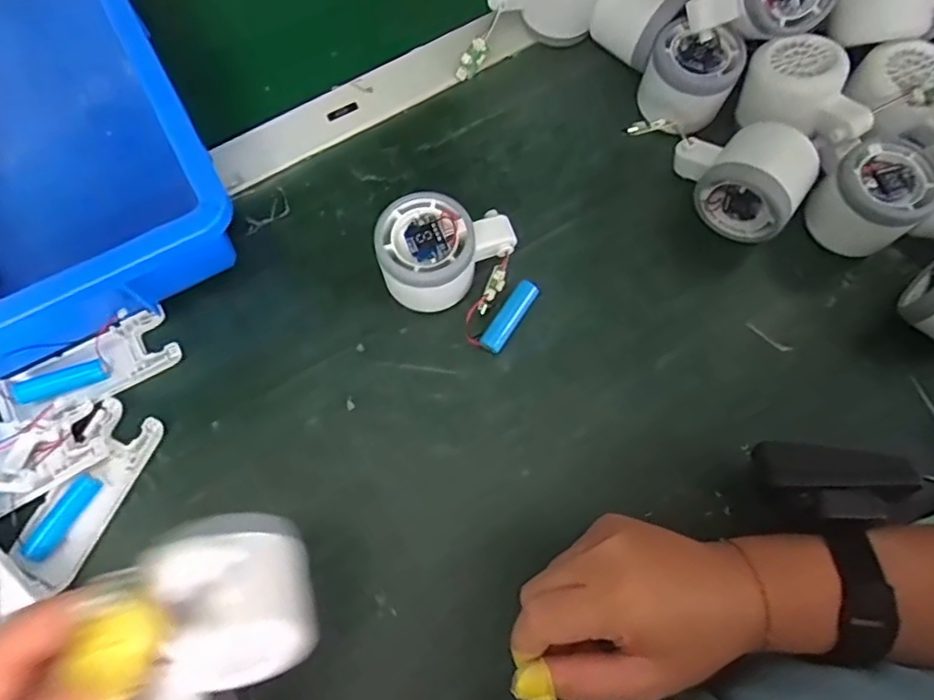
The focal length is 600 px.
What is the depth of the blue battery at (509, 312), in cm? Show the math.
Edges: (533, 282), (486, 350)
Actual size ≈ 5.2 cm
Apparent size = sqrt((533 - 486)^2 + (350 - 282)^2) = 83 px
Depth = focal length * actual size / apparent size = 600 * 5.2 / 83 = 37.6 cm
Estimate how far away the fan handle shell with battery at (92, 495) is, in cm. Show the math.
Edges: (152, 416), (23, 583)
Actual size ≈ 12.2 cm
Apparent size = sqrt((152 - 23)^2 + (583 - 416)^2) = 211 px
Depth = focal length * actual size / apparent size = 600 * 12.2 / 211 = 34.7 cm
